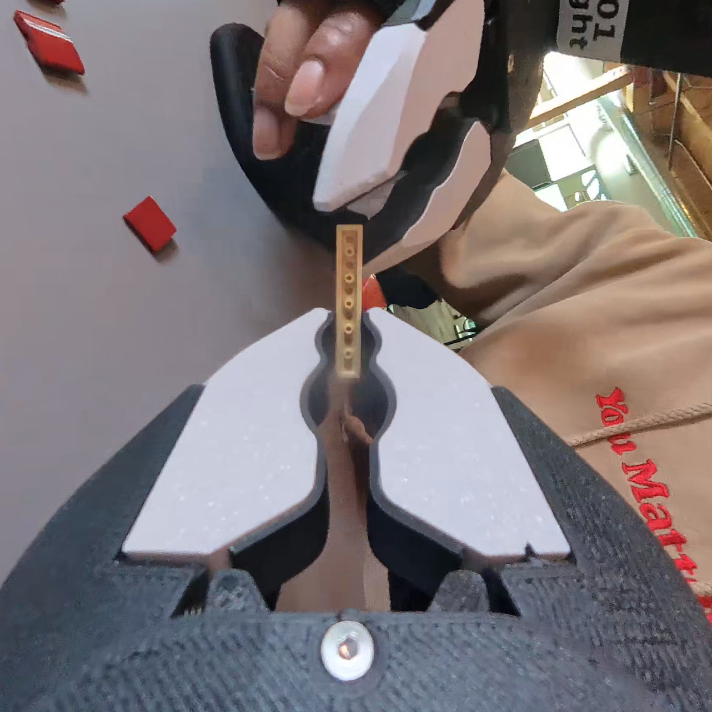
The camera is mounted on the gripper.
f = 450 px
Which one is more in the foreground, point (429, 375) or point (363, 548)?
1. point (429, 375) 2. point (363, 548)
1. point (429, 375)
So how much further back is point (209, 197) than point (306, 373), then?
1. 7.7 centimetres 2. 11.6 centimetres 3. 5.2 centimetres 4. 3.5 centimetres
2. 11.6 centimetres
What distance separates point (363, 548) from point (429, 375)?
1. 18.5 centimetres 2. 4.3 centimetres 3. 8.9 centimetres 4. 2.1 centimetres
1. 18.5 centimetres
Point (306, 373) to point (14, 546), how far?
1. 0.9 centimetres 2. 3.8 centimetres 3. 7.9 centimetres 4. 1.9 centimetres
3. 7.9 centimetres
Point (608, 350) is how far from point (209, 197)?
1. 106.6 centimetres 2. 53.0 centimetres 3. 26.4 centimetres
3. 26.4 centimetres
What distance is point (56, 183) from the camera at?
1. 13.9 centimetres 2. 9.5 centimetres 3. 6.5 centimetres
1. 13.9 centimetres
